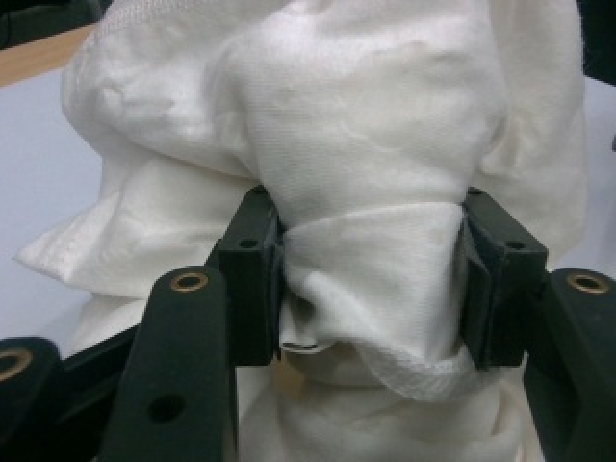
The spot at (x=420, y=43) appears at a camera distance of 8.9cm.
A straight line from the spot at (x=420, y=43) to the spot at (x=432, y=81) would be 0.9cm long.
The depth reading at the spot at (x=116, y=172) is 12.9cm.
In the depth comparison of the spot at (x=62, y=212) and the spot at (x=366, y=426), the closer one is the spot at (x=366, y=426).
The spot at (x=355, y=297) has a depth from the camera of 8.8cm.
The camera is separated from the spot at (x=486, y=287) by 7.8cm.
